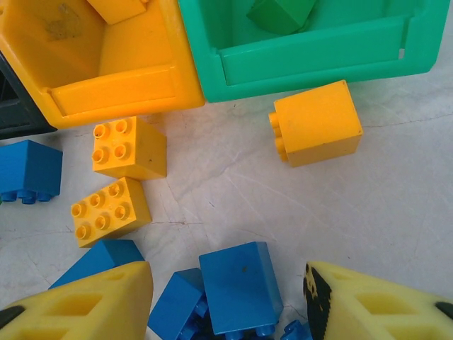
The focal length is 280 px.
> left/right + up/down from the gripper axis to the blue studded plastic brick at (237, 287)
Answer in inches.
right by 0.2 / down by 1.5
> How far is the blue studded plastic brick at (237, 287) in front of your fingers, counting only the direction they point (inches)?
1.2
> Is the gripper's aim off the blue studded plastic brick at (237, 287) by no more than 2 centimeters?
no
